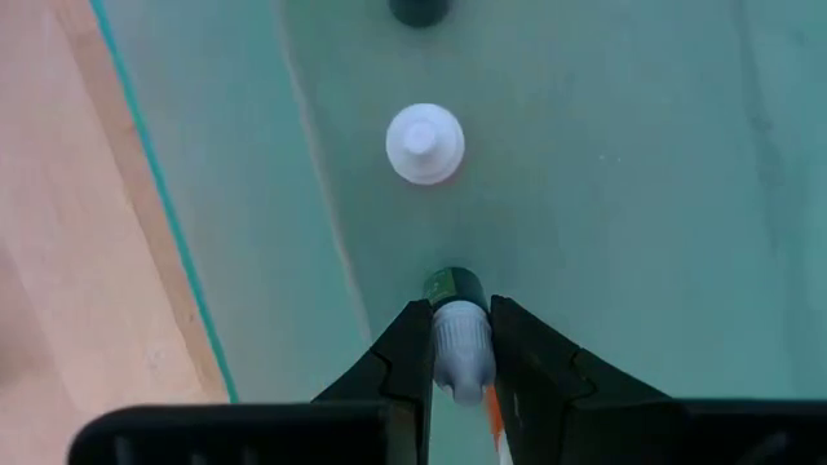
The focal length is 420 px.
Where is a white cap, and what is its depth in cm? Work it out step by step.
Pixel: (463, 363)
Edge pixels: (462, 301), (465, 404)
Apparent size = √((465 − 462)² + (404 − 301)²) = 103 px
Real size ≈ 2.3 cm
Depth = focal length × real size / apparent size = 420 × 2.3 / 103 = 9.4 cm
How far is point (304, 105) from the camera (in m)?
0.14
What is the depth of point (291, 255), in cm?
14.4
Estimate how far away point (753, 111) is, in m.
0.13
